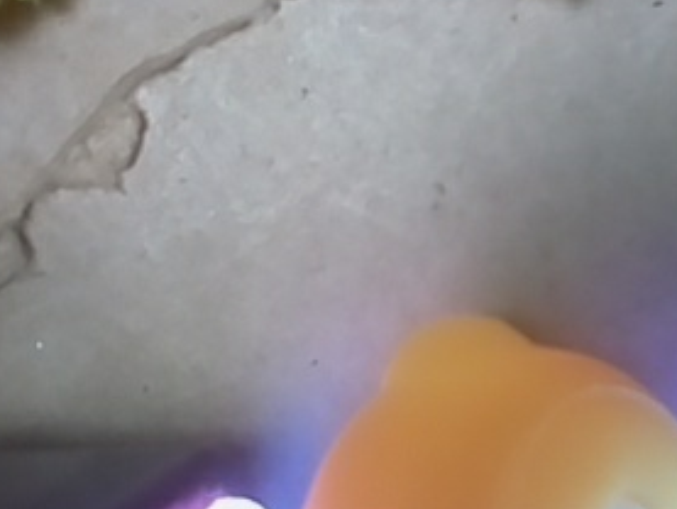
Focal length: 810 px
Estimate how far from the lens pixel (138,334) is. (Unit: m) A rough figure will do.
roughly 0.07 metres

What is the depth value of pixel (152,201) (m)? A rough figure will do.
roughly 0.07 metres

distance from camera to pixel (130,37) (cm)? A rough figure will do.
roughly 6 centimetres

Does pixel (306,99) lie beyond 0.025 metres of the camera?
yep

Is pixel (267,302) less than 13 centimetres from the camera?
yep

